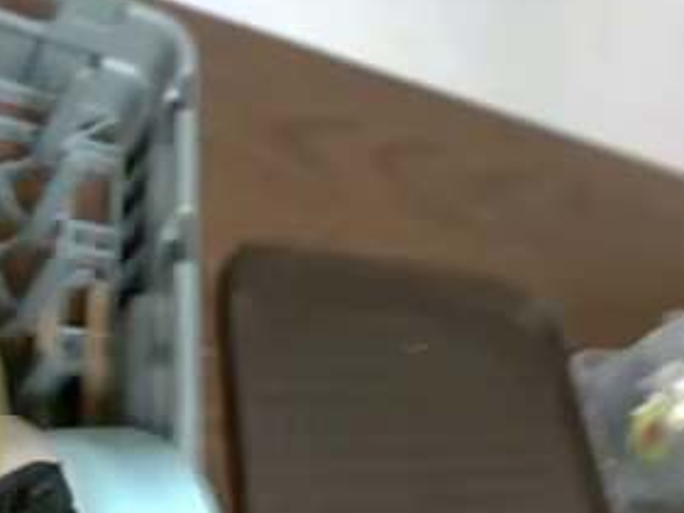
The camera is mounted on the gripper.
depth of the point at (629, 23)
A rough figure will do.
70 cm
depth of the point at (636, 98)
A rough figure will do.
81 cm
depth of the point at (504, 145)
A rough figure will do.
78 cm
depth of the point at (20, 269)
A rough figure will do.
45 cm
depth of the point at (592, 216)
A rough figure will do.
80 cm
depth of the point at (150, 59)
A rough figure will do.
48 cm
